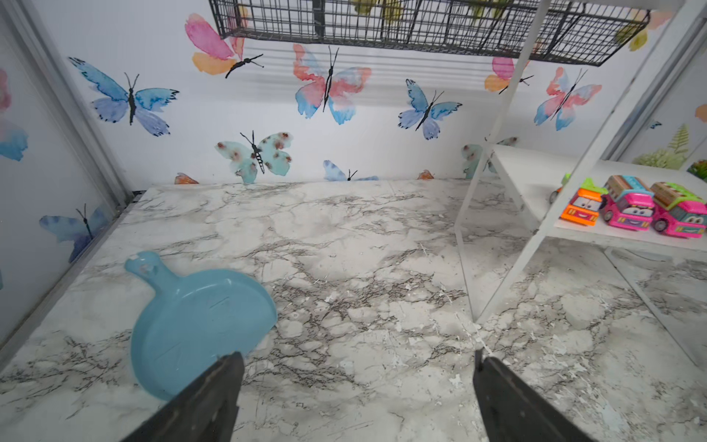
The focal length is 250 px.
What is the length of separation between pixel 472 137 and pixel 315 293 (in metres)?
0.493

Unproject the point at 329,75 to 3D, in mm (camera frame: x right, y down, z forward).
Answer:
(-51, -258, 455)

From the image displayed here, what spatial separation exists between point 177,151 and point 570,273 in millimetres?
749

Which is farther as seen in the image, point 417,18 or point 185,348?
point 417,18

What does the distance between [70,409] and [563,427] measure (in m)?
0.382

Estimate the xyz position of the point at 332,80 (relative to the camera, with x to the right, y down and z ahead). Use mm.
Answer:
(-46, -252, 461)

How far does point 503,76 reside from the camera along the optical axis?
0.512 m

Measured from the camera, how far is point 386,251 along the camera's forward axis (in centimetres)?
42.2

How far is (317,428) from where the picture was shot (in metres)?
0.239

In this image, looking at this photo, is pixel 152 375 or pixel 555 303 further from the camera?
pixel 555 303

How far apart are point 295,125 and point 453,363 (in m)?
0.462

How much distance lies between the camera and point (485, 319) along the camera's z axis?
0.325 metres

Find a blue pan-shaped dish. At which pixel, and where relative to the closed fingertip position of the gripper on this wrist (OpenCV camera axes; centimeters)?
[199, 321], offset (-19.2, 6.0, 20.6)

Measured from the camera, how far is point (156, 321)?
0.294m

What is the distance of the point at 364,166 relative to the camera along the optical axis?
0.578 metres

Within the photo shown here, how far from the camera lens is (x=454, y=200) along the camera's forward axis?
0.561 meters

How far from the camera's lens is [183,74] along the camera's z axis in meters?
0.415

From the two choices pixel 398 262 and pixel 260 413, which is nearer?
pixel 260 413
